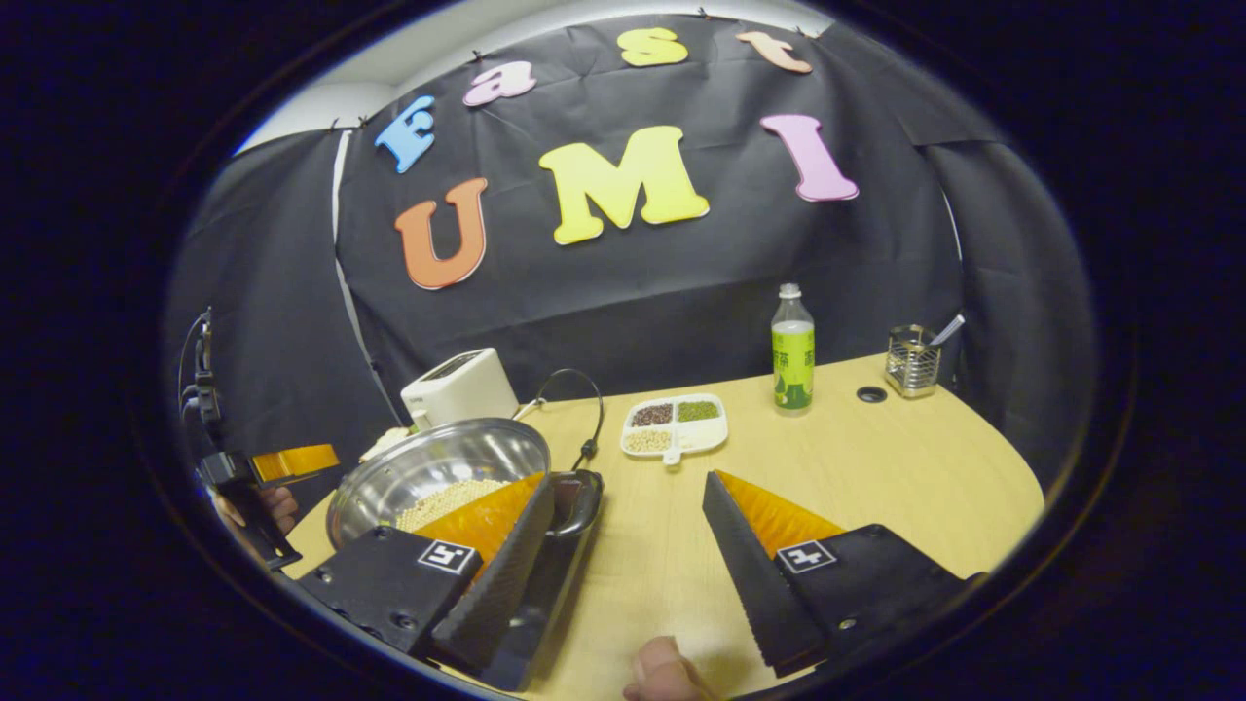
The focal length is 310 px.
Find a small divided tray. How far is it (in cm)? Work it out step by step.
Position in the image: (677, 436)
Edge pixels: (621, 437), (726, 424)
Apparent size = √((726 − 621)² + (437 − 424)²) = 106 px
Physical size ≈ 16.2 cm
Distance = focal length × physical size / apparent size = 310 × 16.2 / 106 = 47.4 cm
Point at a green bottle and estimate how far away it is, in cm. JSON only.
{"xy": [793, 322], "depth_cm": 39.0}
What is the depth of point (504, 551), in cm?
7.5
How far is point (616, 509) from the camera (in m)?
0.330
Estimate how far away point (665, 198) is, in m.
0.616
